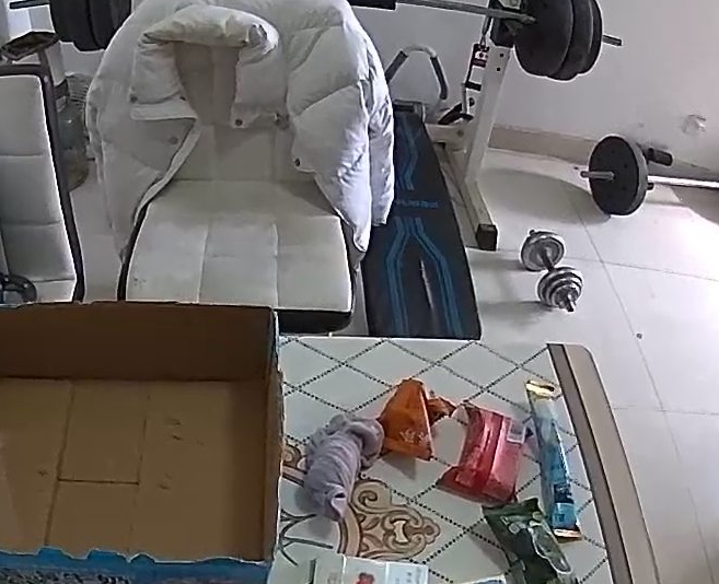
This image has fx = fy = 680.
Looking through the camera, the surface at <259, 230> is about 53.1 in away.
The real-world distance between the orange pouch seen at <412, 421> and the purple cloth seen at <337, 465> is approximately 3.7 in.
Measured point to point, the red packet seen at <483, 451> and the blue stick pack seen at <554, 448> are 3.3 in apart.
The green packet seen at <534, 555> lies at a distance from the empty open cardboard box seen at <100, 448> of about 17.1 in.
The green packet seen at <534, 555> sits 22.6 in from the camera.
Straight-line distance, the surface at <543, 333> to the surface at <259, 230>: 36.5 in.
